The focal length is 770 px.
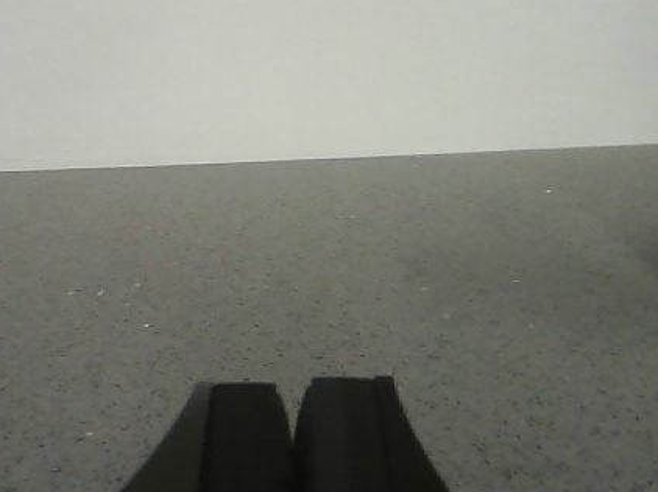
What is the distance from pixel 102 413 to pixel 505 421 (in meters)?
0.172

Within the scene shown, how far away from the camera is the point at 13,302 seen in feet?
1.425

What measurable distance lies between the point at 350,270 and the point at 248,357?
0.118m

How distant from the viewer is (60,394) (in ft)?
1.138

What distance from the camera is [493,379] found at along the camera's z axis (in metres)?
0.355

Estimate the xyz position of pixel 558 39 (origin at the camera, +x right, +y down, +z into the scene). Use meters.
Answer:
(0.200, -0.181, 0.685)

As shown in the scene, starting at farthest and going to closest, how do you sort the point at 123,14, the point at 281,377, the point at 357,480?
the point at 123,14 → the point at 281,377 → the point at 357,480

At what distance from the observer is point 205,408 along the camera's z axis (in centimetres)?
10.4

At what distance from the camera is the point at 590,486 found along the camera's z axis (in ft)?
0.946

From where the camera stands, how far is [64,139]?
680 mm

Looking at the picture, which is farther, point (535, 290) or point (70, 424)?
point (535, 290)

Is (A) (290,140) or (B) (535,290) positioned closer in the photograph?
(B) (535,290)

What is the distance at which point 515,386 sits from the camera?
0.350 metres

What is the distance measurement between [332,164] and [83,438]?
416mm

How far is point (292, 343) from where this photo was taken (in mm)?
387

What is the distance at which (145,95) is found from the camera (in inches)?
26.47

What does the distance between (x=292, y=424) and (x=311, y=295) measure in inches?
5.10

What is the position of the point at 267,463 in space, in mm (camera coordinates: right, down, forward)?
(-7, 26, 93)

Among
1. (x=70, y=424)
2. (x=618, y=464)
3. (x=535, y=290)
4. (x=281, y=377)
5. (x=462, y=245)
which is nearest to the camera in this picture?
(x=618, y=464)

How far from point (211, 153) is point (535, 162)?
0.938ft

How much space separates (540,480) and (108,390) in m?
0.189

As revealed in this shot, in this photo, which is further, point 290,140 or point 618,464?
point 290,140

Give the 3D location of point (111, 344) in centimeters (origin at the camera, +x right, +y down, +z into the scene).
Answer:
(-11.1, 5.1, 38.8)
